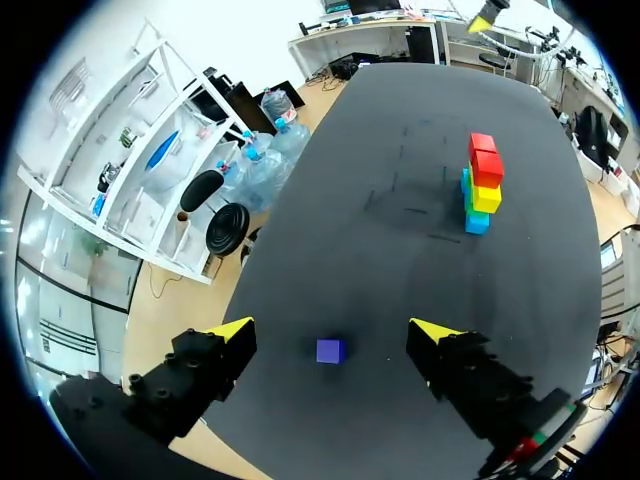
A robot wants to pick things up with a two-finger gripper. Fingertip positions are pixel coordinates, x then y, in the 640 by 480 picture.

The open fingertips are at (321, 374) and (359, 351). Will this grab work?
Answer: No

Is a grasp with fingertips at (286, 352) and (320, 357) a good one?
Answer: No

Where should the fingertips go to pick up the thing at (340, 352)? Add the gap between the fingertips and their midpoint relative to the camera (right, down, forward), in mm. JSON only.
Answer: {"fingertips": [[315, 349], [353, 350]], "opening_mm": 53, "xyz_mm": [5, 141, 255]}

